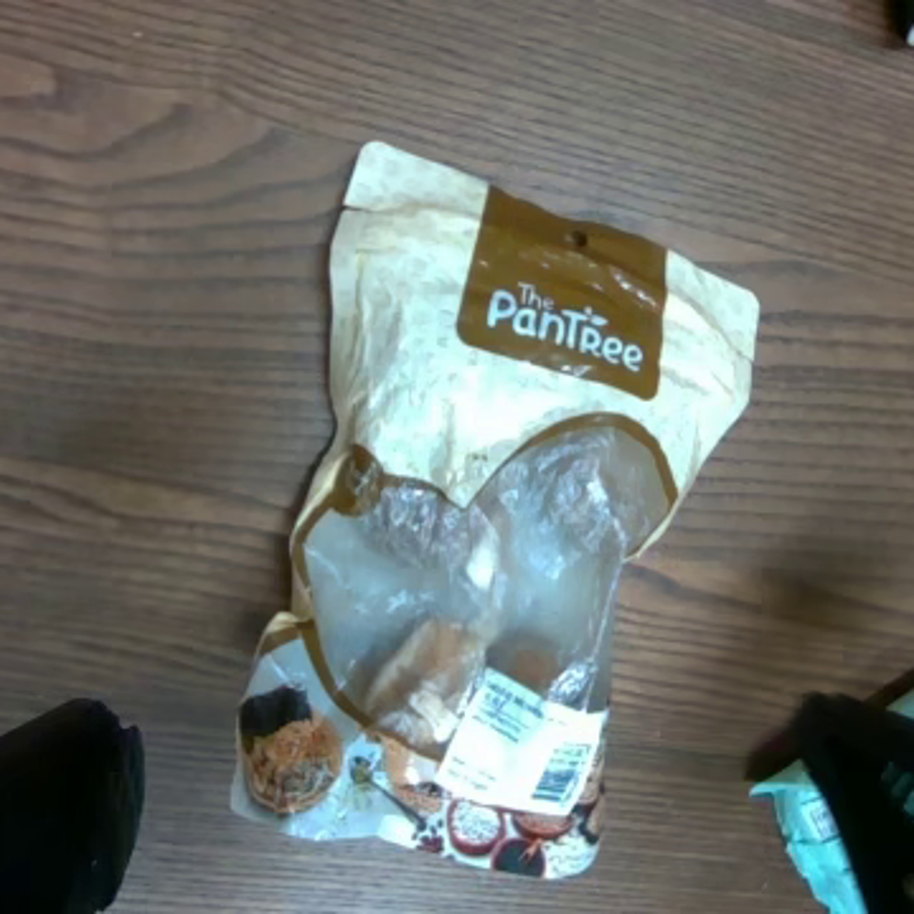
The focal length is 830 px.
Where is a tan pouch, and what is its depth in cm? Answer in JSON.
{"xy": [544, 346], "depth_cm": 26.1}
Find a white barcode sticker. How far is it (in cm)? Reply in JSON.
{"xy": [526, 740], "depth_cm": 26.5}
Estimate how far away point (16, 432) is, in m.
0.26
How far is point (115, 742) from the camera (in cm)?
9.4
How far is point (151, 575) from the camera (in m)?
0.27
